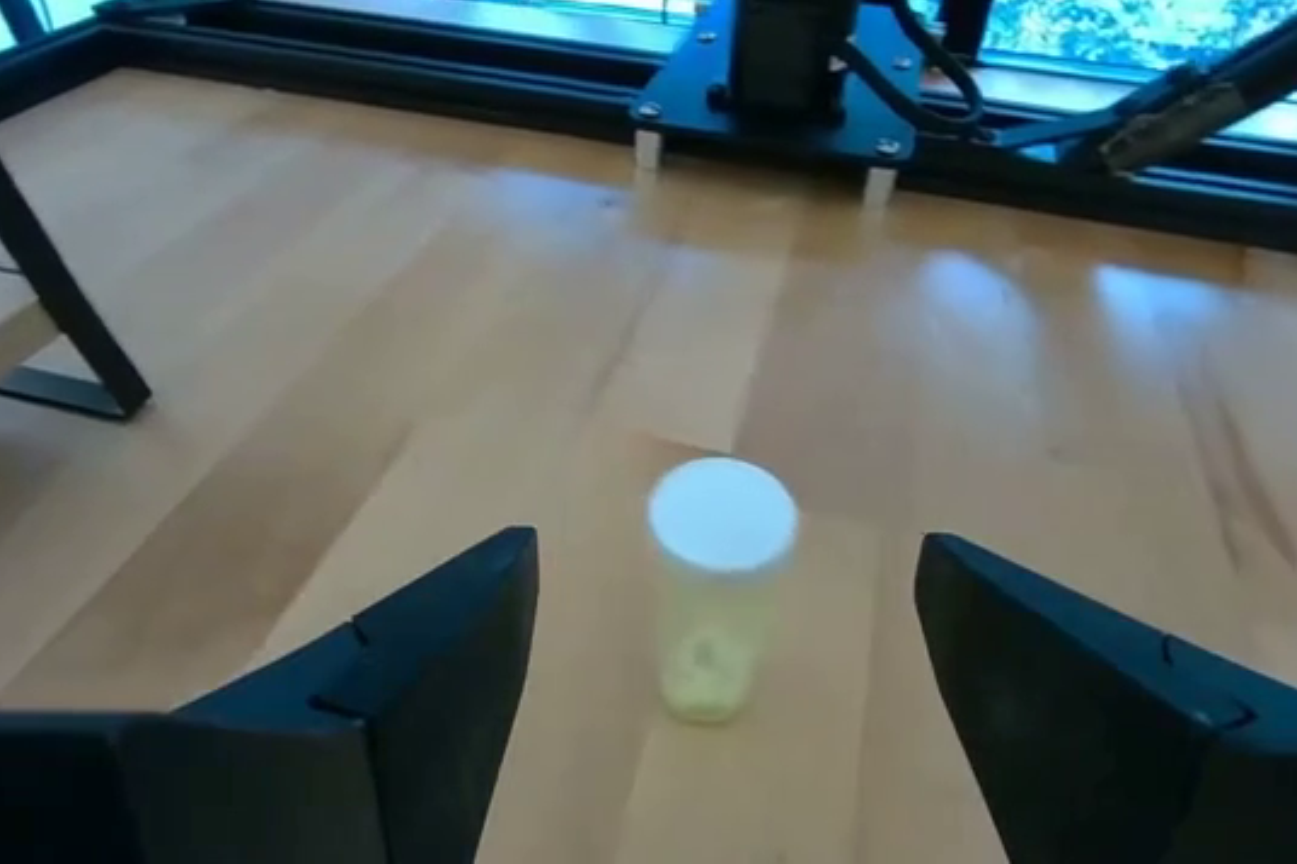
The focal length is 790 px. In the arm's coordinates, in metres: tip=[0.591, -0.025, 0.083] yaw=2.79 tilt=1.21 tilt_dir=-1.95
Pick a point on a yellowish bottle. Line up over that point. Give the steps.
Yellowish bottle: at (719, 504)
Going straight down, the gripper lands at: (686, 815)
Error right in the image ≈ 0.001 m
Error up in the image ≈ 0.028 m
Image right, in the arm's axes = (cos(yaw), sin(yaw)) = (cos(2.79), sin(2.79)) = (-0.939, 0.344)
Image up, in the arm's axes = (-sin(yaw), cos(yaw)) = (-0.344, -0.939)
Move = error right × image right + error up × image up = 0.001 × (-0.939, 0.344) + 0.028 × (-0.344, -0.939) = (-0.011, -0.026) m
Goal = tip + move = (0.591, -0.025) + (-0.011, -0.026) = (0.580, -0.051) m
Distance to move = √((-0.011)² + (-0.026)²) = 0.028 m
Lined up before the move (within 0.02 m)? 0.028 ≥ 0.02, so no
